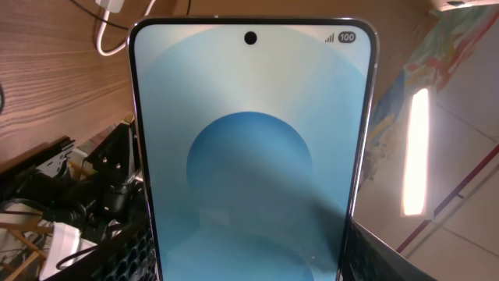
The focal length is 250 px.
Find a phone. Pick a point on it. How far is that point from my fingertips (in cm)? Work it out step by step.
Where the fingertips would meet: at (247, 230), depth ≈ 9.5 cm
Phone: at (252, 86), depth ≈ 7.5 cm
Ahead = object depth - fingertip depth = 7.5 - 9.5 = -2.0 cm
Right of the fingertips ≈ 0.2 cm
Down from the fingertips ≈ -5.0 cm
Distance = √(ahead² + right² + down²) = √((-2.0)² + 0.2² + (-5.0)²) = 5.4 cm
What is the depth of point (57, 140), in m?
0.556
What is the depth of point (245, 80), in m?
0.075
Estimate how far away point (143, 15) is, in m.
0.643
